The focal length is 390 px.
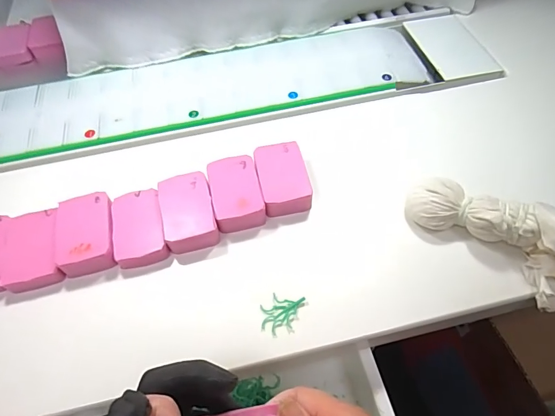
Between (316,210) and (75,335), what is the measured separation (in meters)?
0.234

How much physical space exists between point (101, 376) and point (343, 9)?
0.514m

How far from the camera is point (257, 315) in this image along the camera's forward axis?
12.40 inches

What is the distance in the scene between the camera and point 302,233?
0.359 metres

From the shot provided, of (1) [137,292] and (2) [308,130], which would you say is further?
(2) [308,130]

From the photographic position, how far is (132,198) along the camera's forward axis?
36.6 cm

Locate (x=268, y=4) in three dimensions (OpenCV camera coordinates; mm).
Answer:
(-11, -256, 488)

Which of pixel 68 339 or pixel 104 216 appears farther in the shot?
pixel 104 216

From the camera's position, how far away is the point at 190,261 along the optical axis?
344mm

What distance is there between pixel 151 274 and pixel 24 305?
10.8 centimetres

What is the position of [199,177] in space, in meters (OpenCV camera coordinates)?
(-0.074, -0.029, 0.369)

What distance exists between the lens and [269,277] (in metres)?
0.332

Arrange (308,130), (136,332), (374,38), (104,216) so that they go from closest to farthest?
(136,332)
(104,216)
(308,130)
(374,38)

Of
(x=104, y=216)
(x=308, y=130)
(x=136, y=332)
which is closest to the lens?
(x=136, y=332)

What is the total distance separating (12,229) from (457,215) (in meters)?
0.397

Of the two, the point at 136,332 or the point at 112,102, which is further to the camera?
the point at 112,102

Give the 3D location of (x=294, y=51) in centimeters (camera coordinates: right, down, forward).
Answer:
(2.2, -19.6, 48.7)

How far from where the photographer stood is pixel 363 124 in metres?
0.430

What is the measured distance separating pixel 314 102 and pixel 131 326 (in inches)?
11.82

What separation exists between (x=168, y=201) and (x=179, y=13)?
0.828 feet

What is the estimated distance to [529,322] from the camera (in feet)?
1.900

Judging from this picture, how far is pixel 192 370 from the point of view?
0.229 metres

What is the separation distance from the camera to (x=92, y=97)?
46.3 centimetres
